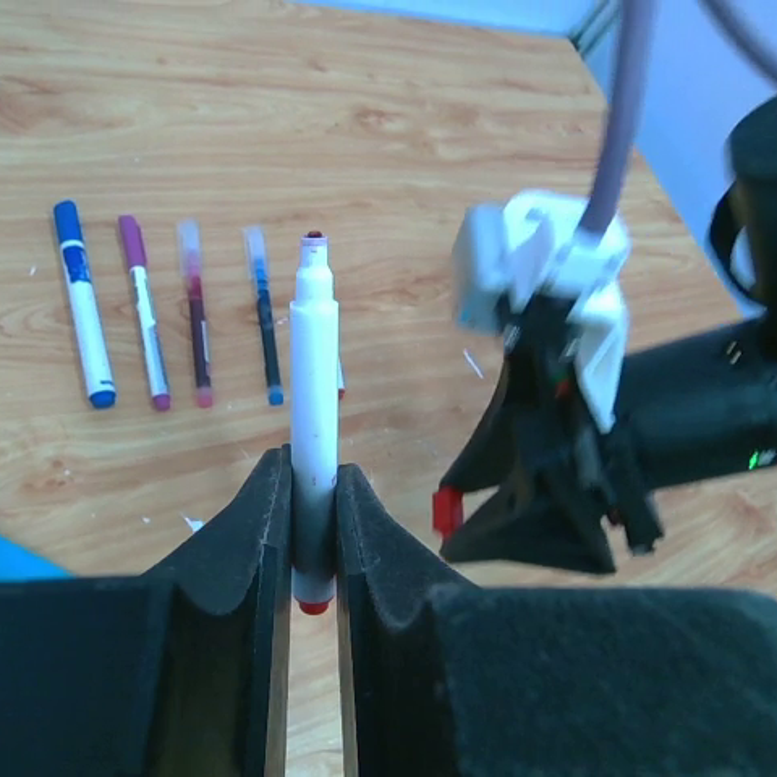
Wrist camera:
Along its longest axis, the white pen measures 77 millimeters.
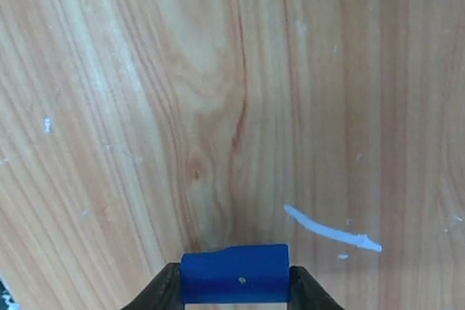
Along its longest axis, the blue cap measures 31 millimeters.
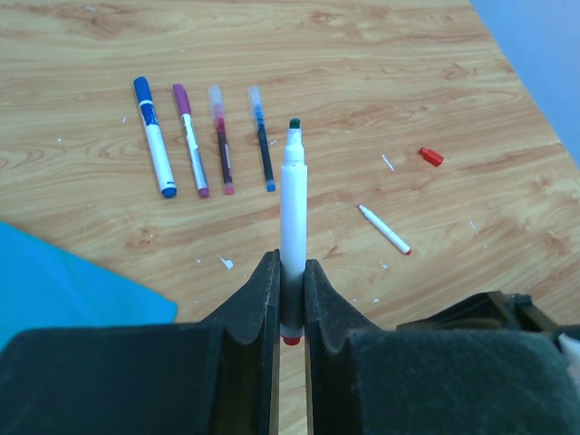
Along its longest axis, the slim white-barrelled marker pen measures 79 millimeters.
